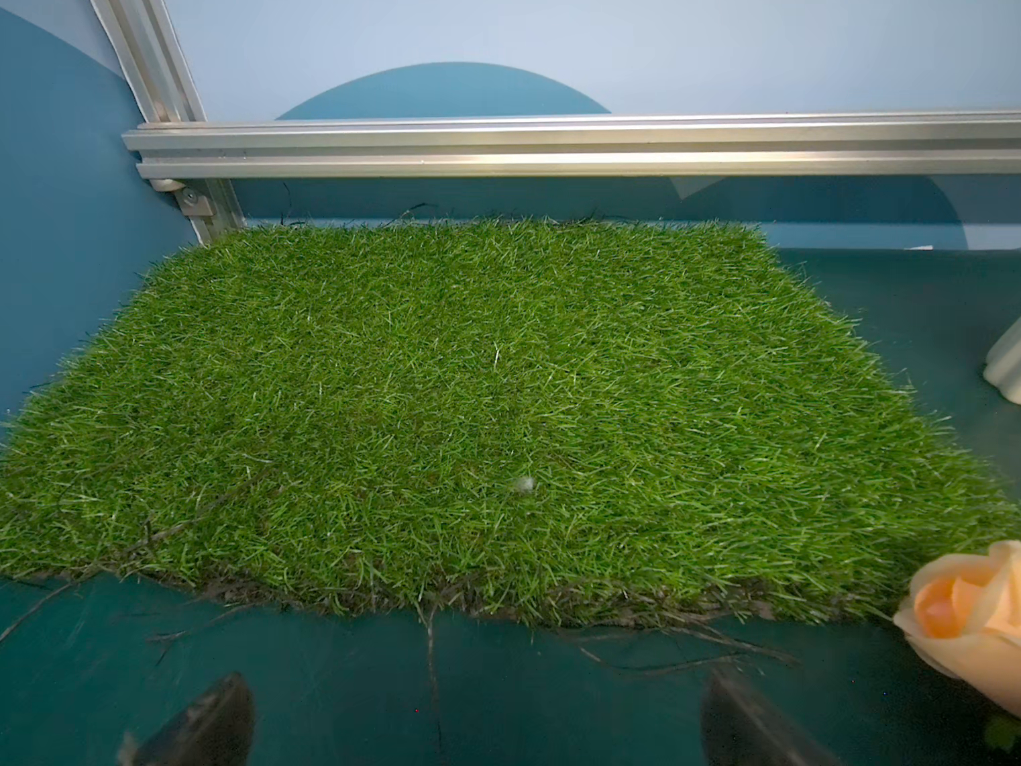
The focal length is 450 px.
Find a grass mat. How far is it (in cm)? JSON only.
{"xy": [465, 401], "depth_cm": 23.2}
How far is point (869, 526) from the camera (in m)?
0.181
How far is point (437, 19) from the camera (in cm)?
31.0
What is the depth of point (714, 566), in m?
0.172
